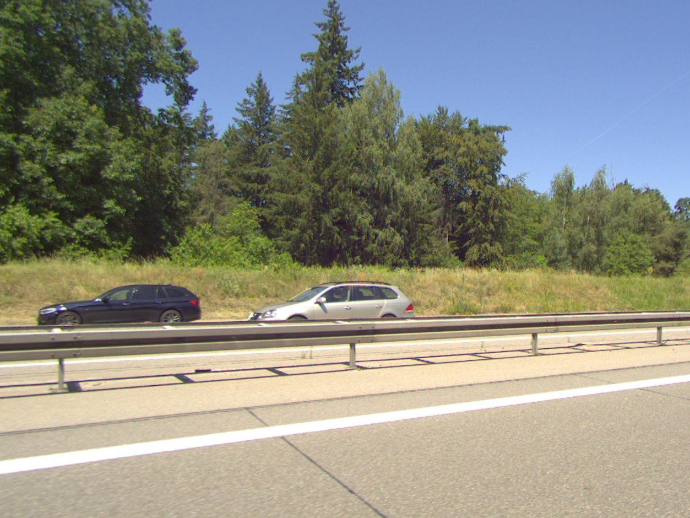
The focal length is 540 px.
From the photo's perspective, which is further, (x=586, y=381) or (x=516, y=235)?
(x=516, y=235)

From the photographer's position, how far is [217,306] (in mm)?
19377

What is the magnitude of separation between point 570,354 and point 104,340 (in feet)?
24.7

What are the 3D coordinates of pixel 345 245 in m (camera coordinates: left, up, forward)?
(-0.15, 1.19, 50.06)

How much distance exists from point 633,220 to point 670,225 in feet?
16.4

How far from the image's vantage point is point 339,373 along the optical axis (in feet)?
25.0

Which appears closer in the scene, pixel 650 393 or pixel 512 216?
pixel 650 393

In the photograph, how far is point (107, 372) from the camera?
780 centimetres

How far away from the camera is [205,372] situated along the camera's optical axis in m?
7.77

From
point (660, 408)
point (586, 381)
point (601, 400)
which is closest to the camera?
point (660, 408)

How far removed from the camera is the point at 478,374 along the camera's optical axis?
7.61m

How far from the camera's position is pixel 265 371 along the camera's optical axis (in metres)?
7.87

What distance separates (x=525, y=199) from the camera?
6554 cm

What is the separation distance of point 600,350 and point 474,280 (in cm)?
2670

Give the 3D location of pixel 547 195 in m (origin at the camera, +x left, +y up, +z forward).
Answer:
(-27.01, 8.10, 70.38)

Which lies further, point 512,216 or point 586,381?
point 512,216

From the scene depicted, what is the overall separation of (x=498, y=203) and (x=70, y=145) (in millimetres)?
41637

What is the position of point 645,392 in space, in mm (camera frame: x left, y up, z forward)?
(-3750, -1597, 6458)

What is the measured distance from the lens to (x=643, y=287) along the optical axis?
42.9m

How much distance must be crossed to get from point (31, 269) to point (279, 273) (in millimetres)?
11675

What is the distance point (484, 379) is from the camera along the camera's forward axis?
7.23m

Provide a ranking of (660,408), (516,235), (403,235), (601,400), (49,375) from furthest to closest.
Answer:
(516,235) → (403,235) → (49,375) → (601,400) → (660,408)

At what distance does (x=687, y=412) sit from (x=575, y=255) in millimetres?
58718
